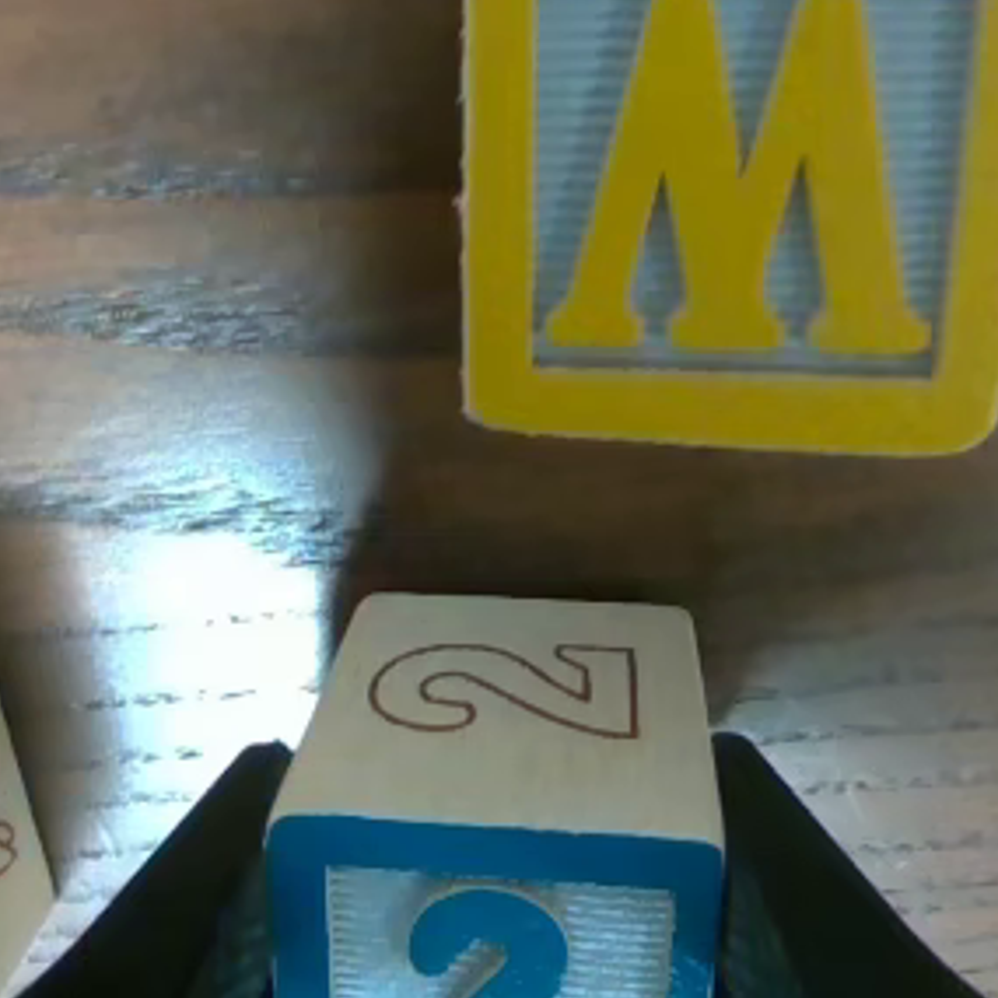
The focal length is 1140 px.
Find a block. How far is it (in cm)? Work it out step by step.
Location: (495, 838)
Edges: (271, 821), (719, 821)
Size in the image = 719 - 271 = 448 px
True size ~ 3.0 cm
Distance = focal length * true size / size in the image = 1140 * 3.0 / 448 = 7.6 cm
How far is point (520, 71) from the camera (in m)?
0.06
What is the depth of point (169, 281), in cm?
9.7
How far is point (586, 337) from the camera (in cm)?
6.4
